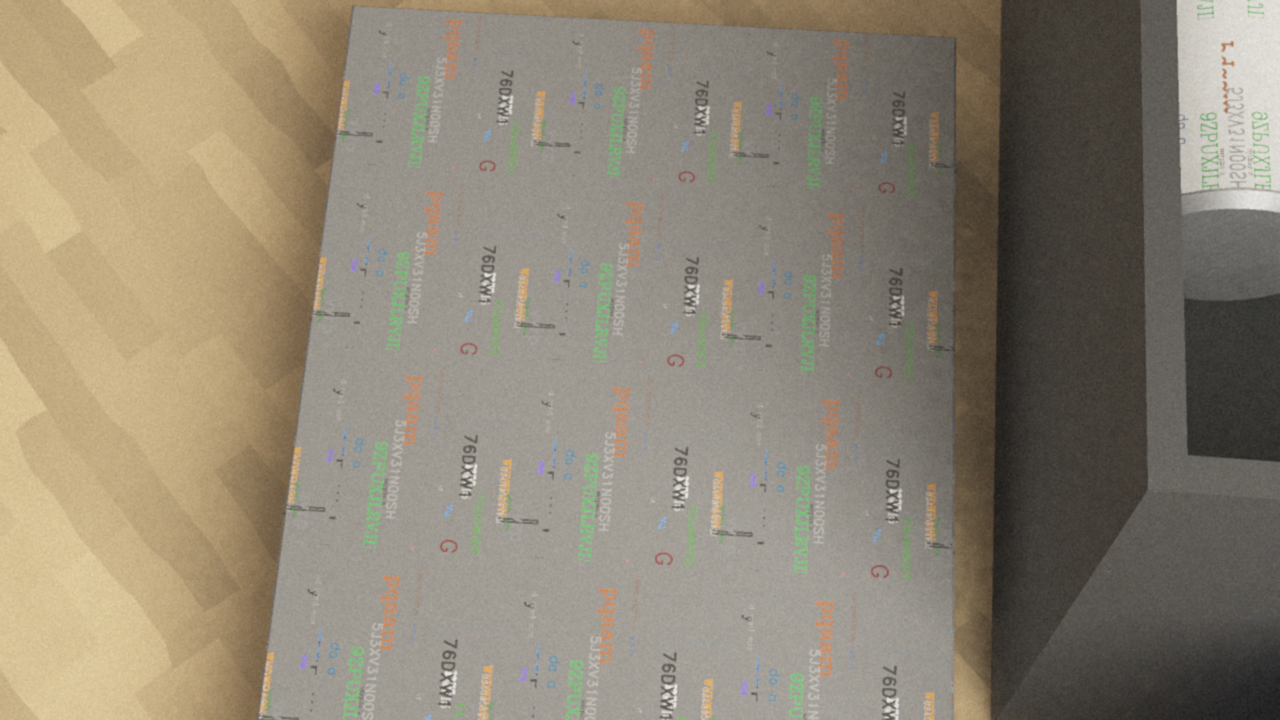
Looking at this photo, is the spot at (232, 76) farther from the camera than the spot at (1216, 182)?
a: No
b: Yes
b
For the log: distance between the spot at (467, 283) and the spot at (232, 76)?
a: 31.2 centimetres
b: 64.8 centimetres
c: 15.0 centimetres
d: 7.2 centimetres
c
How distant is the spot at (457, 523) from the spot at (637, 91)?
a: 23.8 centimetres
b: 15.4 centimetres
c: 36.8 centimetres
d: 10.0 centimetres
b
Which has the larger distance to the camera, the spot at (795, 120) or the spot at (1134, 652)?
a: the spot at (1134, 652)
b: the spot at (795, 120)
b
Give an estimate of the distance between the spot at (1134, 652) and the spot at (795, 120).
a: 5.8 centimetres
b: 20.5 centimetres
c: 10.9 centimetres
b
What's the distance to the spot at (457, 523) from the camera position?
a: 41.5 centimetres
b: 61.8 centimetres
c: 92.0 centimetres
b
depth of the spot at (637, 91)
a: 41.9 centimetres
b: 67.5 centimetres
b
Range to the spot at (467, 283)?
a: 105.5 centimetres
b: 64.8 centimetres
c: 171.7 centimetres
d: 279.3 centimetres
b
